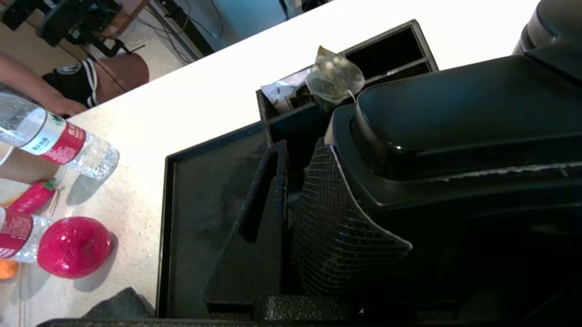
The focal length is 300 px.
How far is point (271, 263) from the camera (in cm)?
8.2
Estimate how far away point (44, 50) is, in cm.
227.9
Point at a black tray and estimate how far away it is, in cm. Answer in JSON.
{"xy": [200, 214], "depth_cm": 38.2}
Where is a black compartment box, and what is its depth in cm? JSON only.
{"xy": [390, 50], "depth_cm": 26.8}
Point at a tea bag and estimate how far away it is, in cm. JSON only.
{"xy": [334, 76], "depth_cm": 24.9}
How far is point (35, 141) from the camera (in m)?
0.398
